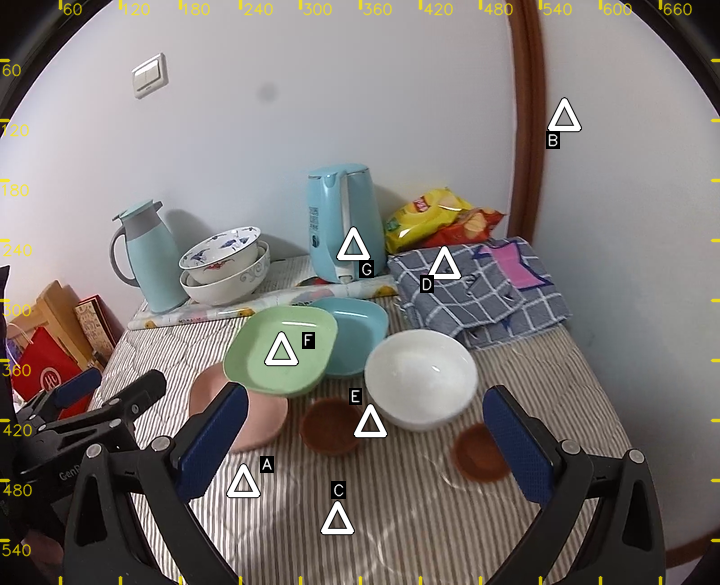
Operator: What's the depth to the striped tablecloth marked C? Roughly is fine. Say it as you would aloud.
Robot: nine inches
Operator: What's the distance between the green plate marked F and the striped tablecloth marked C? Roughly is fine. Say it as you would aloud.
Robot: nine inches
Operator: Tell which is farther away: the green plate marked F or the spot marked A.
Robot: the green plate marked F
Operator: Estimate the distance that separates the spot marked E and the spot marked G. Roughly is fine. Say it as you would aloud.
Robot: eleven inches
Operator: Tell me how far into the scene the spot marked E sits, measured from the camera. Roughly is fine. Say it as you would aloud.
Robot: twelve inches
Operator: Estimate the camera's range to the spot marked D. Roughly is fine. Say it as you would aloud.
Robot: seventeen inches
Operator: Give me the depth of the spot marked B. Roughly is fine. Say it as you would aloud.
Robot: fourteen inches
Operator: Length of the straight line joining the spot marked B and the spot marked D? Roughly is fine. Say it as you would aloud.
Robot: seventeen inches
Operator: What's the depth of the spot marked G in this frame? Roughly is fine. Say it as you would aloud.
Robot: eighteen inches
